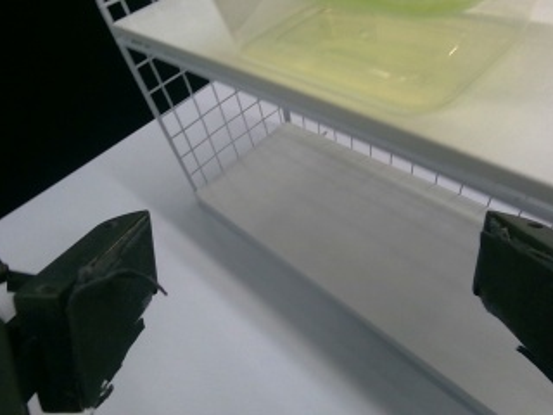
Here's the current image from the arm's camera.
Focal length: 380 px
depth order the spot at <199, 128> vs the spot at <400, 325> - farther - The spot at <199, 128>.
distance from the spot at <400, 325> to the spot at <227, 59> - 8.6 inches.
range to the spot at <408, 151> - 5.6 inches.
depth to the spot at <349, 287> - 12.1 inches.
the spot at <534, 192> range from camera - 4.5 inches.
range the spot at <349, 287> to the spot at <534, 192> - 8.1 inches.
